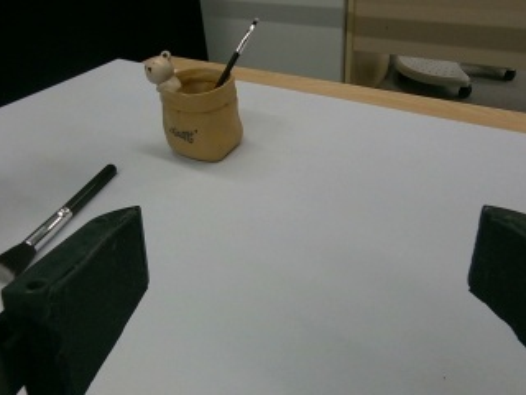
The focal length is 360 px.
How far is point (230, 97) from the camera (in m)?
0.355
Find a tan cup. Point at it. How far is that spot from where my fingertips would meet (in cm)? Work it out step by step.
Where the fingertips would meet: pixel (303, 217), depth ≈ 11.2 cm
Tan cup: pixel (203, 124), depth ≈ 35.0 cm
Ahead = object depth − fingertip depth = 35.0 − 11.2 = 23.8 cm
Right of the fingertips ≈ -8.0 cm
Down from the fingertips ≈ -7.8 cm
Distance = √(ahead² + right² + down²) = √(23.8² + (-8.0)² + (-7.8)²) = 26.3 cm
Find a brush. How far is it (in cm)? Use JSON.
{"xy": [10, 262], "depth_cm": 27.0}
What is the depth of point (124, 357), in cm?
21.7
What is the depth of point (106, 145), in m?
0.425
